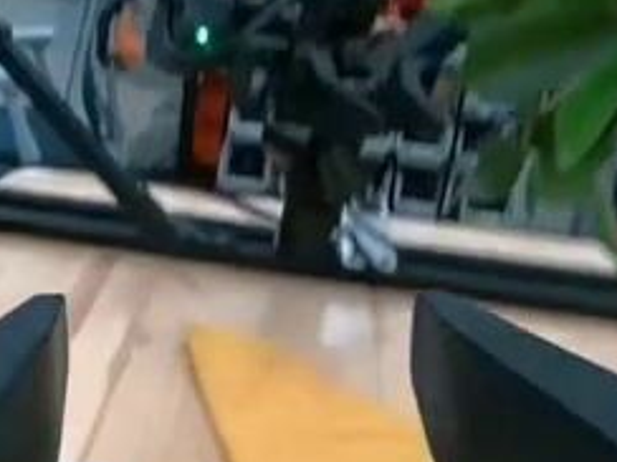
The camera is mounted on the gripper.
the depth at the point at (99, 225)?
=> ~0.781 meters
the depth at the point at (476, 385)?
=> ~0.092 meters
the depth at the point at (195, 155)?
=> ~2.768 meters
